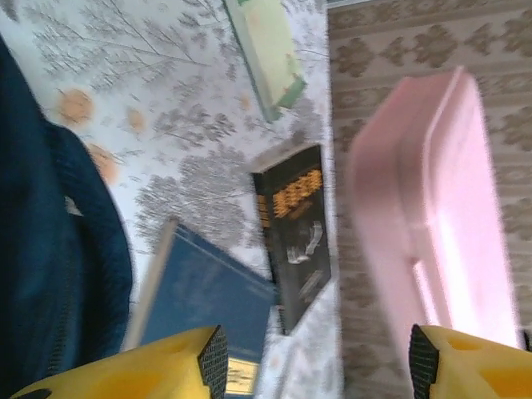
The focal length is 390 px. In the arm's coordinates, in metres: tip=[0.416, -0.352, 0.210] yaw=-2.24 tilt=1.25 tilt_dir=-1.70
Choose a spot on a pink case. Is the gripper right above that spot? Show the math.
Pink case: at (422, 195)
Spot straight below the gripper: (21, 310)
Offset right in the image ≈ 0.019 m
Offset up in the image ≈ 0.036 m
Image right, in the arm's axes = (cos(yaw), sin(yaw)) = (cos(-2.24), sin(-2.24)) = (-0.620, -0.784)
Image up, in the arm's axes = (-sin(yaw), cos(yaw)) = (0.784, -0.620)
Move = offset right × image right + offset up × image up = 0.019 × (-0.620, -0.784) + 0.036 × (0.784, -0.620) = (0.016, -0.037) m
New position = tip + move = (0.416, -0.352) + (0.016, -0.037) = (0.432, -0.389) m
Length of the move = √(0.016² + (-0.037)²) = 0.040 m
Lined up (within 0.02 m)? 0.040 ≥ 0.02, so no
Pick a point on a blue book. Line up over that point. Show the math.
Blue book: at (195, 288)
Spot straight below the gripper: (21, 310)
Offset right in the image ≈ 0.175 m
Offset up in the image ≈ -0.023 m (as if seen from straight overhead; perspective puts the point's pixel above the landing spot)
Image right, in the arm's axes = (cos(yaw), sin(yaw)) = (cos(-2.24), sin(-2.24)) = (-0.620, -0.784)
Image up, in the arm's axes = (-sin(yaw), cos(yaw)) = (0.784, -0.620)
Move = offset right × image right + offset up × image up = 0.175 × (-0.620, -0.784) + (-0.023) × (0.784, -0.620) = (-0.127, -0.123) m
New position = tip + move = (0.416, -0.352) + (-0.127, -0.123) = (0.289, -0.475) m
Length of the move = √((-0.127)² + (-0.123)²) = 0.177 m
Lined up before the move (within 0.02 m)? 0.177 ≥ 0.02, so no
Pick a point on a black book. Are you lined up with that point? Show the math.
Black book: at (289, 176)
Spot straight below the gripper: (21, 310)
Offset right in the image ≈ 0.331 m
Offset up in the image ≈ 0.085 m
Image right, in the arm's axes = (cos(yaw), sin(yaw)) = (cos(-2.24), sin(-2.24)) = (-0.620, -0.784)
Image up, in the arm's axes = (-sin(yaw), cos(yaw)) = (0.784, -0.620)
Move = offset right × image right + offset up × image up = 0.331 × (-0.620, -0.784) + 0.085 × (0.784, -0.620) = (-0.139, -0.312) m
New position = tip + move = (0.416, -0.352) + (-0.139, -0.312) = (0.277, -0.664) m
Length of the move = √((-0.139)² + (-0.312)²) = 0.342 m
Lined up (within 0.02 m)? 0.342 ≥ 0.02, so no
